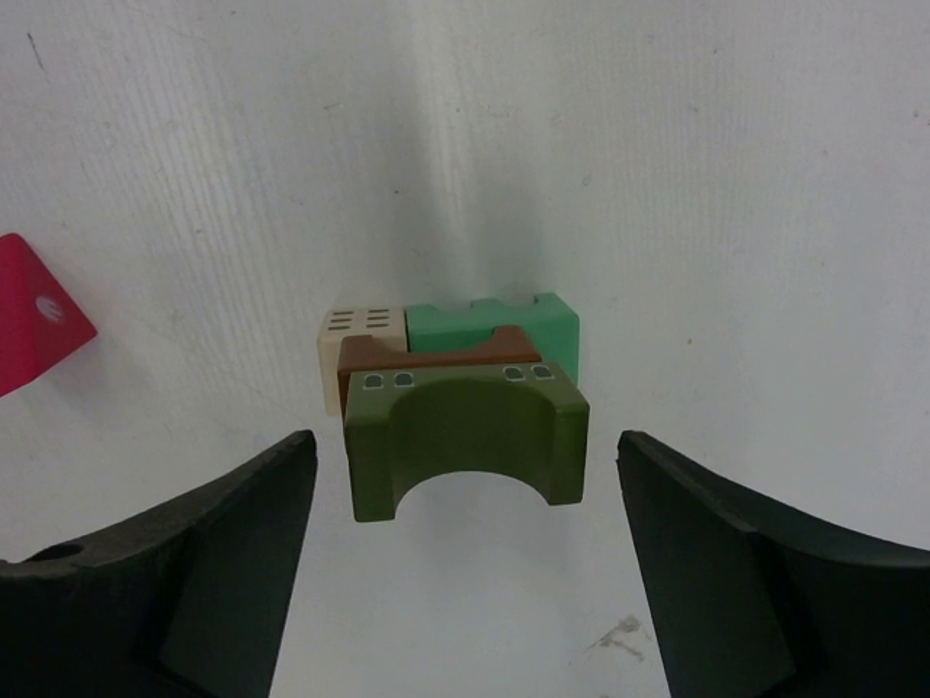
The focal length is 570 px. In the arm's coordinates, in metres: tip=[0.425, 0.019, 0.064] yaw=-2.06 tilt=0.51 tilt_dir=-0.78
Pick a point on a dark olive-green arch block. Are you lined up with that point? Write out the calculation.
Dark olive-green arch block: at (417, 425)
Where the gripper would land: (469, 420)
Offset right in the image ~ -0.015 m
Offset up in the image ~ 0.000 m
Image right, in the arm's axes = (cos(yaw), sin(yaw)) = (cos(-2.06), sin(-2.06)) = (-0.470, -0.883)
Image up, in the arm's axes = (-sin(yaw), cos(yaw)) = (0.883, -0.470)
Move = offset right * image right + offset up * image up = -0.015 * (-0.470, -0.883) + 0.000 * (0.883, -0.470) = (0.007, 0.013) m
Target = tip + move = (0.425, 0.019) + (0.007, 0.013) = (0.432, 0.032) m
Length of the move = sqrt(0.007**2 + 0.013**2) = 0.015 m
Lined up (within 0.02 m)? 0.015 < 0.02, so yes
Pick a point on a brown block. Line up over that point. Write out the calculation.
Brown block: at (509, 345)
Where the gripper would land: (469, 420)
Offset right in the image ~ 0.016 m
Offset up in the image ~ 0.011 m
Image right, in the arm's axes = (cos(yaw), sin(yaw)) = (cos(-2.06), sin(-2.06)) = (-0.470, -0.883)
Image up, in the arm's axes = (-sin(yaw), cos(yaw)) = (0.883, -0.470)
Move = offset right * image right + offset up * image up = 0.016 * (-0.470, -0.883) + 0.011 * (0.883, -0.470) = (0.002, -0.019) m
Target = tip + move = (0.425, 0.019) + (0.002, -0.019) = (0.427, 0.000) m
Length of the move = sqrt(0.002**2 + (-0.019)**2) = 0.019 m
Lined up already (within 0.02 m)? 0.019 < 0.02, so yes
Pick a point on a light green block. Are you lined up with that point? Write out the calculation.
Light green block: at (550, 323)
Where the gripper would land: (469, 420)
Offset right in the image ~ 0.034 m
Offset up in the image ~ 0.010 m
Image right, in the arm's axes = (cos(yaw), sin(yaw)) = (cos(-2.06), sin(-2.06)) = (-0.470, -0.883)
Image up, in the arm's axes = (-sin(yaw), cos(yaw)) = (0.883, -0.470)
Move = offset right * image right + offset up * image up = 0.034 * (-0.470, -0.883) + 0.010 * (0.883, -0.470) = (-0.007, -0.035) m
Target = tip + move = (0.425, 0.019) + (-0.007, -0.035) = (0.418, -0.016) m
Length of the move = sqrt((-0.007)**2 + (-0.035)**2) = 0.036 m
Lined up (within 0.02 m)? 0.036 >= 0.02, so no
